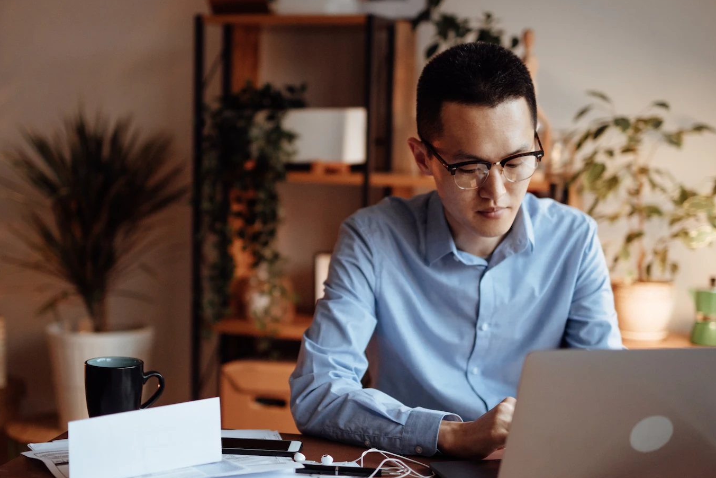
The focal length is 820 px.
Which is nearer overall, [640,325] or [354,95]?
[640,325]

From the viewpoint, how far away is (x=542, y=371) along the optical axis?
0.98m

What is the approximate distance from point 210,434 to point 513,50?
2.09 metres

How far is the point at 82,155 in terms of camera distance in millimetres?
3012

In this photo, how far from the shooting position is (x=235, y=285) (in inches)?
119

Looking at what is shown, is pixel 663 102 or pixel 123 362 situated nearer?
pixel 123 362

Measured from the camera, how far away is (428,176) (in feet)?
9.03

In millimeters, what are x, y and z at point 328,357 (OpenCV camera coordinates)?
(-54, 215, 1501)

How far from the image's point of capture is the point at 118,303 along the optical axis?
3.45 metres

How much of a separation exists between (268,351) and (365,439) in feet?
5.46

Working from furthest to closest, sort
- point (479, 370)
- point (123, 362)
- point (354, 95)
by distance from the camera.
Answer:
point (354, 95)
point (479, 370)
point (123, 362)

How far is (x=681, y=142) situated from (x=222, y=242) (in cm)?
156

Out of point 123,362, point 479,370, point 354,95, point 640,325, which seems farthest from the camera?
point 354,95

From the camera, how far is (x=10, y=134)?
3476mm

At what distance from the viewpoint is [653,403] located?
1012 mm

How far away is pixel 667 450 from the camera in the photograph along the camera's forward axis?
41.1 inches

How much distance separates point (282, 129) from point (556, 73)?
3.22 ft

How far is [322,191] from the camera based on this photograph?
10.5 feet

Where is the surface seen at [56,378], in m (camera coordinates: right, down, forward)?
(-1.11, 0.51, 2.99)

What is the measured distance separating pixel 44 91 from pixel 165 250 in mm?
859

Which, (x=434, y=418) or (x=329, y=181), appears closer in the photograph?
(x=434, y=418)

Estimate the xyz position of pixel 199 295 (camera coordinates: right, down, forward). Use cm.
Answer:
(-58, 21, 299)

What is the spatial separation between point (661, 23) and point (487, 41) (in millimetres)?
631
